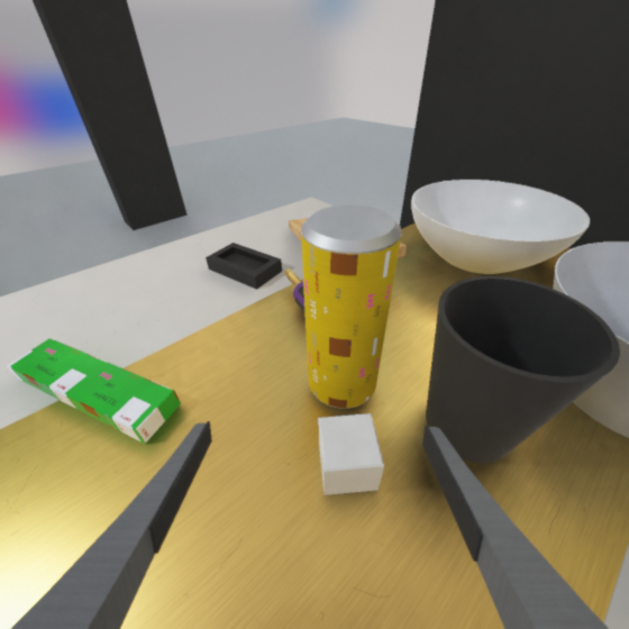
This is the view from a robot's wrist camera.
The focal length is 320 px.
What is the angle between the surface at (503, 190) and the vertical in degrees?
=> 14°.
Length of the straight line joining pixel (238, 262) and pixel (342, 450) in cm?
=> 27cm.
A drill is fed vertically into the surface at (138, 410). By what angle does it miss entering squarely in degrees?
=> 0°.
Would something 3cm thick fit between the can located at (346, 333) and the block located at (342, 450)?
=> No.
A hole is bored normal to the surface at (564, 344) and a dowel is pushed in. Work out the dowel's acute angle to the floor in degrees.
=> 8°.
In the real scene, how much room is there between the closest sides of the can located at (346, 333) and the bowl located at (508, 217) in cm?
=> 15cm.
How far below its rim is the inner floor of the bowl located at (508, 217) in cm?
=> 6cm.
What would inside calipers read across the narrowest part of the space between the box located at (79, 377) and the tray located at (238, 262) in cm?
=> 15cm.
